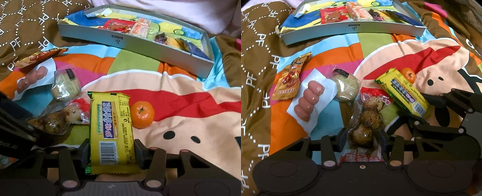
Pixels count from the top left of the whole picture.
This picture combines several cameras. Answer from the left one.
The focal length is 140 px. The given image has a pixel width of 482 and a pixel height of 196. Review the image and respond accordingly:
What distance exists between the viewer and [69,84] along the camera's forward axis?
207 millimetres

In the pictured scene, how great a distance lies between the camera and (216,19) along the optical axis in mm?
357

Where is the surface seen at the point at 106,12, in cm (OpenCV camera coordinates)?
(-4.3, -29.8, 43.3)

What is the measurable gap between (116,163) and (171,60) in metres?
0.198

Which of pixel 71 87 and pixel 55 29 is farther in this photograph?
pixel 55 29

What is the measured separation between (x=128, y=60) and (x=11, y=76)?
0.237 m

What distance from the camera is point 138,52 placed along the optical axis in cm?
25.9

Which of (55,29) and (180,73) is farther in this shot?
(55,29)

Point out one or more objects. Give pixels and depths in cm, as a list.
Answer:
- yellow rectangular biscuit packet (113,126): 14.4 cm
- shallow grey cardboard box (130,43): 25.2 cm
- dark blue packet (195,50): 22.8 cm
- small orange mandarin (142,113): 18.0 cm

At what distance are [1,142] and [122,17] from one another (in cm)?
47.0

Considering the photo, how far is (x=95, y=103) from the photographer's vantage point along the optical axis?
0.522 ft

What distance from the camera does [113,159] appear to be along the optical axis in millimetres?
121

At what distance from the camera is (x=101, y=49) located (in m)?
0.276

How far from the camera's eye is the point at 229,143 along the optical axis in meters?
0.122

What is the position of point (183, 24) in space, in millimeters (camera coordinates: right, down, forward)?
(203, -236, 380)

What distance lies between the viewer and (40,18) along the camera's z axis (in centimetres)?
28.7

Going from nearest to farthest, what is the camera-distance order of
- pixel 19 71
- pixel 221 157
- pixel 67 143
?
pixel 221 157
pixel 67 143
pixel 19 71

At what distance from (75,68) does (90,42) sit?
9.7cm
